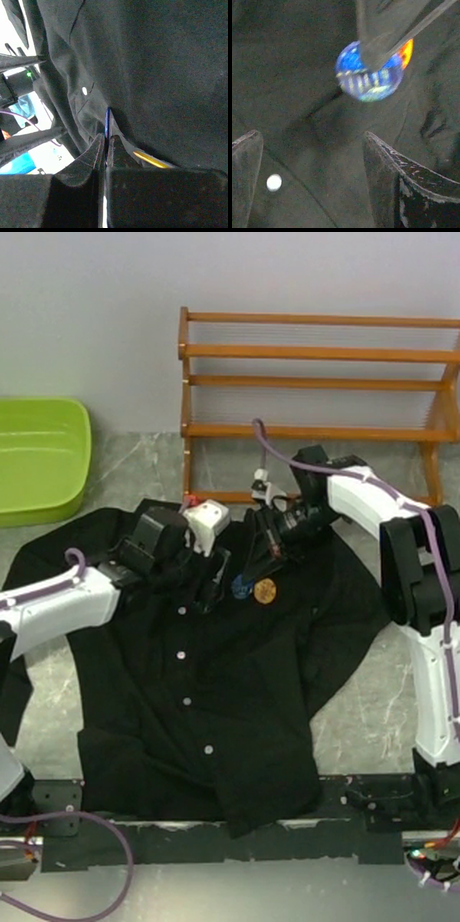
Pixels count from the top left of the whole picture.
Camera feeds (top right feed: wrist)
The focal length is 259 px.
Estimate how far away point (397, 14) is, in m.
0.139
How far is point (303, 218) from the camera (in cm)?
21.3
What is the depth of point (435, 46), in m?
0.230
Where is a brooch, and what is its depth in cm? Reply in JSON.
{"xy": [367, 75], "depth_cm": 16.7}
